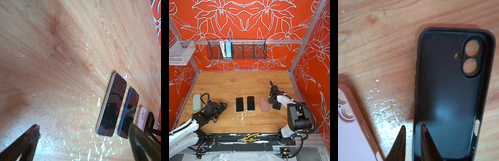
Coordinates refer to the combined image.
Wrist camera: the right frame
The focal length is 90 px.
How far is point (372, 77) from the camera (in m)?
0.102
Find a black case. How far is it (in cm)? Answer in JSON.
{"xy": [447, 90], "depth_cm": 10.3}
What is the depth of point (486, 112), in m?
0.110
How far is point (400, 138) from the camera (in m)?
0.075
